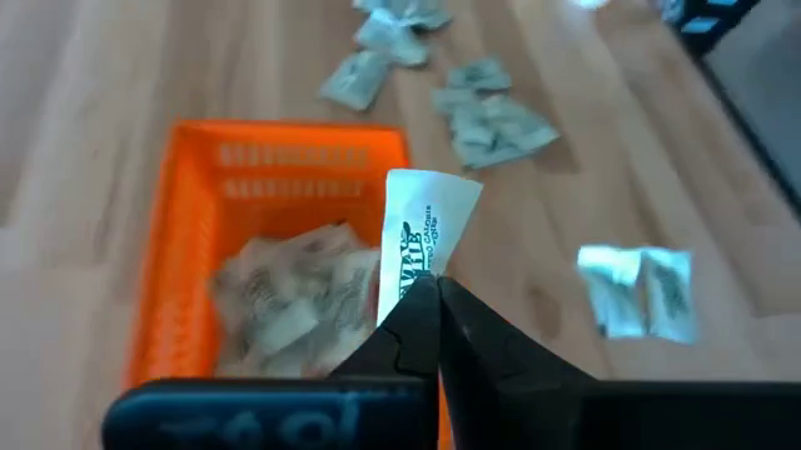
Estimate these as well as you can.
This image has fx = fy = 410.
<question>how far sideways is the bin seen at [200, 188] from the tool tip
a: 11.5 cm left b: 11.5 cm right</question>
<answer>a</answer>
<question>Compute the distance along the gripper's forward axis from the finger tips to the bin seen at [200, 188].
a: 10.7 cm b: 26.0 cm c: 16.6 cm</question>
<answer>a</answer>
